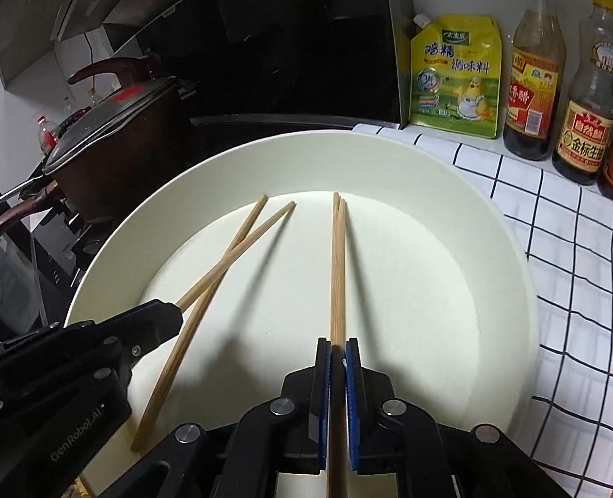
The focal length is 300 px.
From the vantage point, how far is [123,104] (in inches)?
9.01

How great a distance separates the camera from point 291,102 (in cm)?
45.8

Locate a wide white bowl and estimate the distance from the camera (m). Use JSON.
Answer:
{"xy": [503, 241], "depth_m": 0.125}

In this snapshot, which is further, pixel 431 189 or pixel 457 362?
pixel 431 189

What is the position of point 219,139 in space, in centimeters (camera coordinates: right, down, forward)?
(-16.4, -20.7, 51.8)

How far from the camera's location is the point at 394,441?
6.2 cm

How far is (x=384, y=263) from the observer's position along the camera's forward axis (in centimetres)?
19.8

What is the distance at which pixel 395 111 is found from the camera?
361 mm

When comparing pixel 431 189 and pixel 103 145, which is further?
pixel 103 145

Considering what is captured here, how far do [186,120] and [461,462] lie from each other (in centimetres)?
37.7

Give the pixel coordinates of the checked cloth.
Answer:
(600,265)

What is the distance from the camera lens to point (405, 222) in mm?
217

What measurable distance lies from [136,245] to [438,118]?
0.388 metres

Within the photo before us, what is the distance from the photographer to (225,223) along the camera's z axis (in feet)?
0.890

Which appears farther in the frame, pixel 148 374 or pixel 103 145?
pixel 103 145

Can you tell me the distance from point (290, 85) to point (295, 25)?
0.354ft

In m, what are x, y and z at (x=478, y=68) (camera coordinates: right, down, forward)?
(0.210, -0.242, 0.285)

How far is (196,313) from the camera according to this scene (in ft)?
0.661

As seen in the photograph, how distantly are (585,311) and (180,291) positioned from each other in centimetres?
32.7
